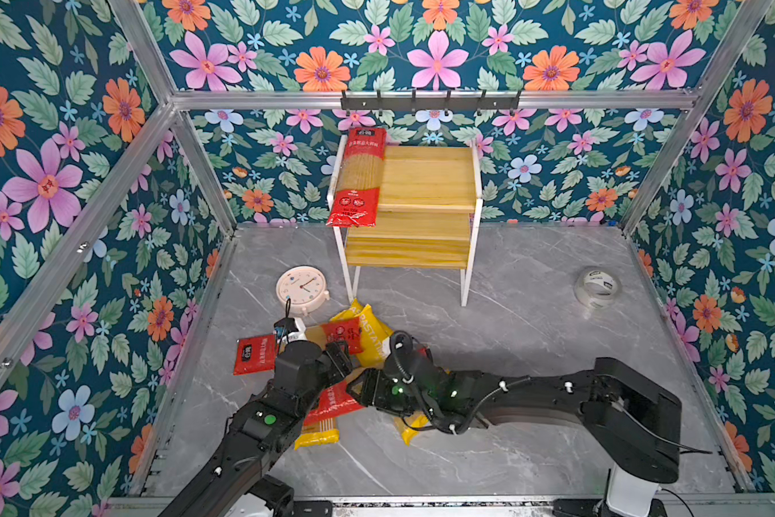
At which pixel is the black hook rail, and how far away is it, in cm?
(379, 103), 93.6 cm
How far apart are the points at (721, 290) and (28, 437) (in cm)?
131.1
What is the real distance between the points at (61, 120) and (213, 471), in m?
0.61
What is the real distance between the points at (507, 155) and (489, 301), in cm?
38.4
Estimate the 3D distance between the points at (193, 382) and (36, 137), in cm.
56.0
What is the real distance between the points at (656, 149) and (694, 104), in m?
0.14
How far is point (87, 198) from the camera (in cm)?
73.8
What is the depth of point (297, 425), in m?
0.62
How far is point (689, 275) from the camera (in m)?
1.02
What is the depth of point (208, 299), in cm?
112.8
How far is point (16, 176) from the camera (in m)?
0.61
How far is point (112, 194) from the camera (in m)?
0.76
